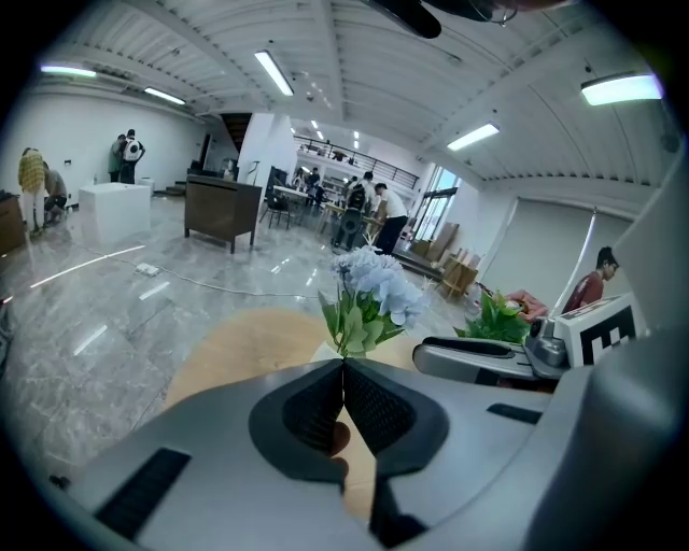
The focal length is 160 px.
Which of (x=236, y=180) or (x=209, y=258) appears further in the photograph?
(x=236, y=180)

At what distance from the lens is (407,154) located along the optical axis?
4.40 m

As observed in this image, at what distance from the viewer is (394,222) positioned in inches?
112.81

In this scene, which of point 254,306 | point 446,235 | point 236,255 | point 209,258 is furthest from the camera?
point 446,235

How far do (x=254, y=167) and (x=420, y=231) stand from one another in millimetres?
5391

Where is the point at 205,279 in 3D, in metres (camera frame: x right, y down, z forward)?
(-1.118, 0.021, 1.103)

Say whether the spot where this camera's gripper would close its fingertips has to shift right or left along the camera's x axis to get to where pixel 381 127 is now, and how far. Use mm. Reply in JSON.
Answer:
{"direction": "right", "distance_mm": 878}

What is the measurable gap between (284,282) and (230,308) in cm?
58.4

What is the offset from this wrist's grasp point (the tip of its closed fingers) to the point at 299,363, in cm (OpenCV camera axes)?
(-11.1, 15.9, 25.6)

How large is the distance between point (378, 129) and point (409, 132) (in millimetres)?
699

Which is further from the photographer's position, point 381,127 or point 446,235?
point 446,235

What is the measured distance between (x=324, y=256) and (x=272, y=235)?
98.5 cm

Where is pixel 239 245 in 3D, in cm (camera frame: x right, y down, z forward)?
(-128.5, -38.8, 183.2)

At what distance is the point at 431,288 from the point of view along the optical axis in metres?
2.84

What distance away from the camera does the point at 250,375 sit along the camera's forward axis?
0.29m

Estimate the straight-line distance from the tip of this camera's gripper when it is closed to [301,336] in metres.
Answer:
0.38

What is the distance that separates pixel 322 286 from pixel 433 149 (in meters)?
4.00

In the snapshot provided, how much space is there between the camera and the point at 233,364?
0.29m

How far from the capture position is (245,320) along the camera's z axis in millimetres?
419

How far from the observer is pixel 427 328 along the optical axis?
5.260ft

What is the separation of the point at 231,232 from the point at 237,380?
1.70 metres

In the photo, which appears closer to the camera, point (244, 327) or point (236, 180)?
point (244, 327)

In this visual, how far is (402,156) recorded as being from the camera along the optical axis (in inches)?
175.40

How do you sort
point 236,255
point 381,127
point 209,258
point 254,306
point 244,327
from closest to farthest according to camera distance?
point 244,327 → point 254,306 → point 209,258 → point 236,255 → point 381,127

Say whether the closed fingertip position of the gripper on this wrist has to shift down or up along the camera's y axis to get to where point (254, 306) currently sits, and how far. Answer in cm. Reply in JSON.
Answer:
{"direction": "down", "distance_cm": 15.9}

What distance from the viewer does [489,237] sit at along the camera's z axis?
2.72m

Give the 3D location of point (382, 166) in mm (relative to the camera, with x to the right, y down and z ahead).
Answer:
(1338, -3647, 4684)
